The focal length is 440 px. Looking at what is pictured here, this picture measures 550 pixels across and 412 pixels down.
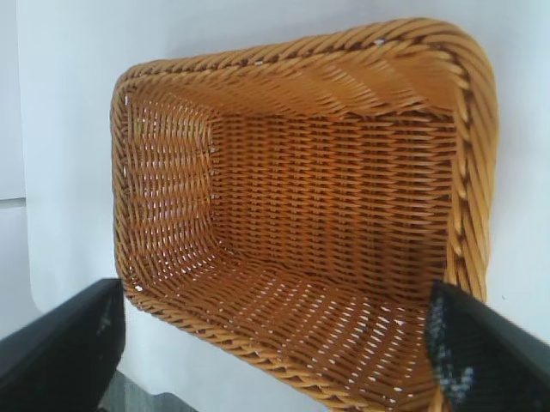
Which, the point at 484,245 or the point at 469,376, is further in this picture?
the point at 484,245

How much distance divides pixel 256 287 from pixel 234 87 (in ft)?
0.487

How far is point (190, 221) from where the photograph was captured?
38.8 cm

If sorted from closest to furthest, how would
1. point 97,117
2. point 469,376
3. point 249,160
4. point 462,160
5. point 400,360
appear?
1. point 469,376
2. point 462,160
3. point 400,360
4. point 249,160
5. point 97,117

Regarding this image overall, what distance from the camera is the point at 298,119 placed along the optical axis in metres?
0.324

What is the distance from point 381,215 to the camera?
0.945 feet

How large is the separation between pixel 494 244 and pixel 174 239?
0.248 metres

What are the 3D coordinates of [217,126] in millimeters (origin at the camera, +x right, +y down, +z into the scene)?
(-54, -57, 375)

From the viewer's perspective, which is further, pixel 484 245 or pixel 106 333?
pixel 484 245

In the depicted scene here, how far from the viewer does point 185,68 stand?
28.5 cm

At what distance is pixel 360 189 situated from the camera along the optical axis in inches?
11.70

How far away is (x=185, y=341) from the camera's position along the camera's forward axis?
463 mm

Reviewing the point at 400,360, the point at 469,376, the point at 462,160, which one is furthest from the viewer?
the point at 400,360

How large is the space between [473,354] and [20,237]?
78.6 centimetres

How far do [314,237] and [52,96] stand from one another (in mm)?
447

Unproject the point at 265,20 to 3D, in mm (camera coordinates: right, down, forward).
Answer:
(-12, -135, 346)

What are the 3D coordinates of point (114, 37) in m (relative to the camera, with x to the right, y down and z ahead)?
(-0.181, -0.169, 0.482)

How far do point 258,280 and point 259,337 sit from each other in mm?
67

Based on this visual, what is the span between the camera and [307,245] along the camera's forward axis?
0.331m

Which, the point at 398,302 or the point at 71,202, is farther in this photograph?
the point at 71,202

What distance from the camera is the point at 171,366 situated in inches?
18.99

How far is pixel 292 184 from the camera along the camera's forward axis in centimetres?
33.6

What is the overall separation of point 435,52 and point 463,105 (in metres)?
0.025
